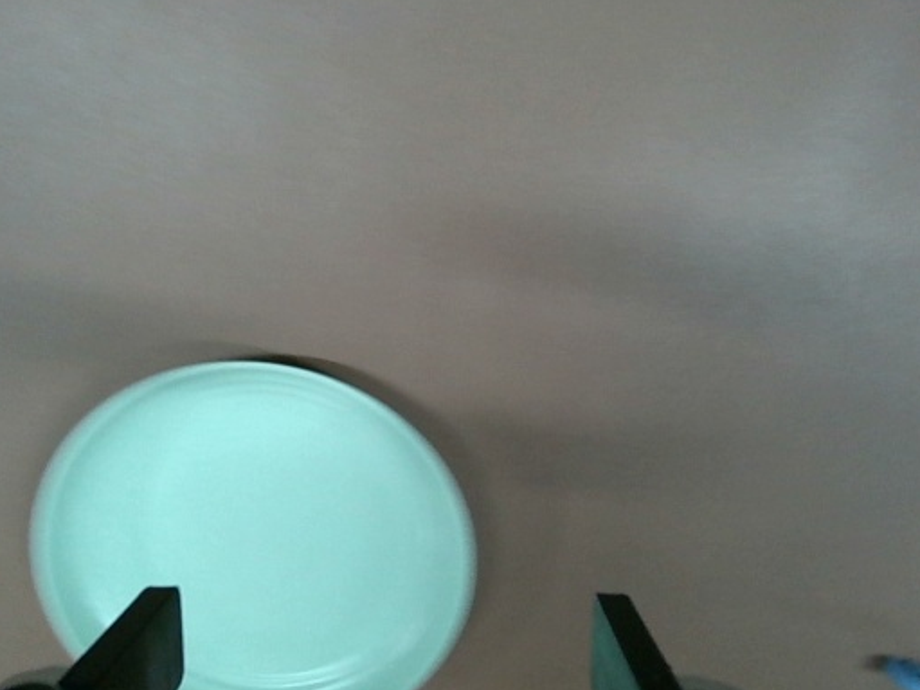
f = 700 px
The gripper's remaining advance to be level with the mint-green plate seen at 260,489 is 17.2 centimeters.
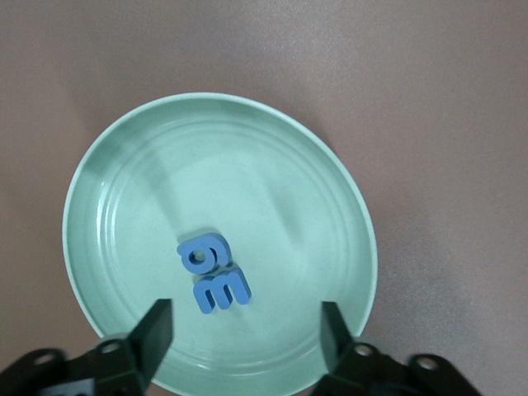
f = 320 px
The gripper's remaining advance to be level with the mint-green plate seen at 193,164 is 5.0 centimeters.
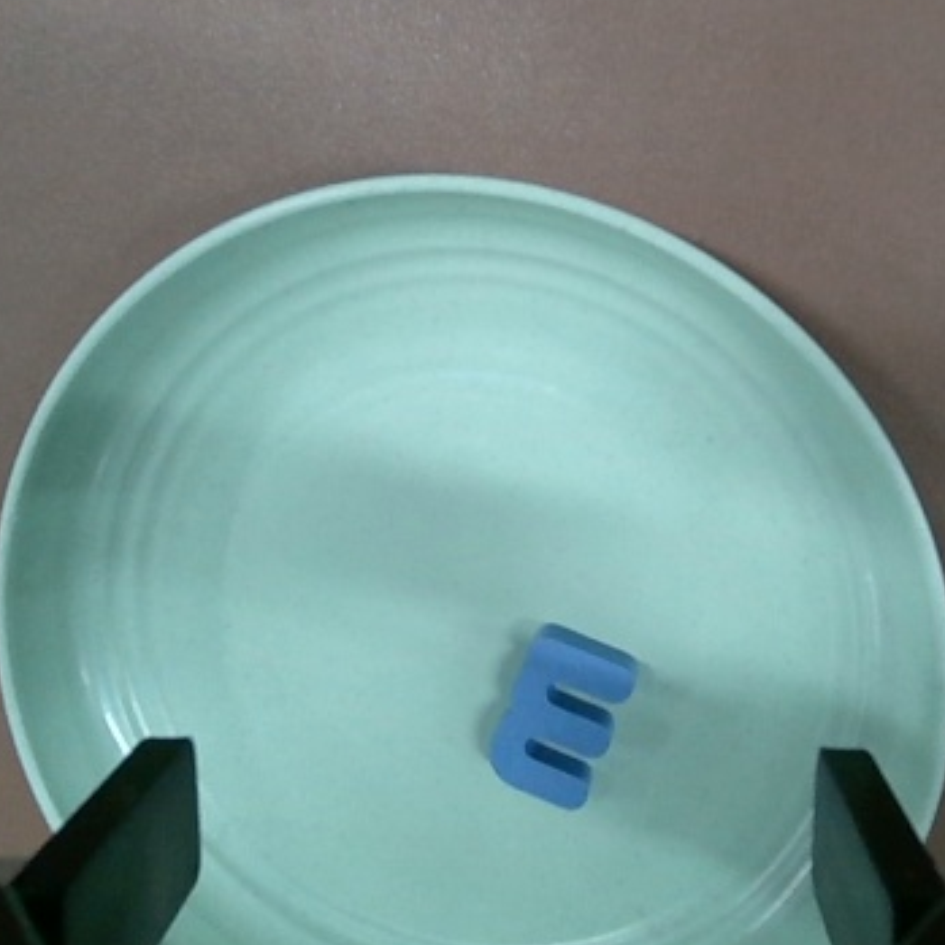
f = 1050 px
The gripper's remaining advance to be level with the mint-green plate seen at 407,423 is 6.9 centimeters.
